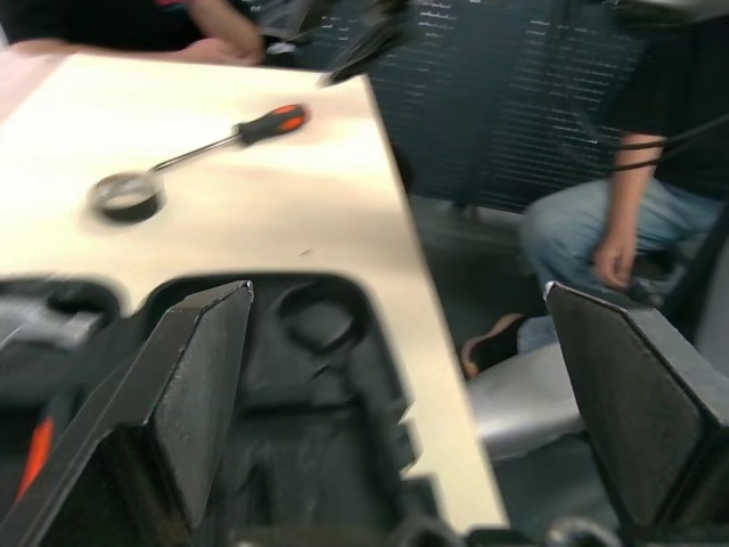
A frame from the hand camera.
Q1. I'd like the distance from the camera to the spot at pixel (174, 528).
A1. 6.7 cm

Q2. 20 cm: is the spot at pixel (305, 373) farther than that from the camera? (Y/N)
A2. Y

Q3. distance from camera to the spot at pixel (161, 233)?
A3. 33.5 cm

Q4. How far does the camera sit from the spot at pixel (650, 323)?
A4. 7.4 cm

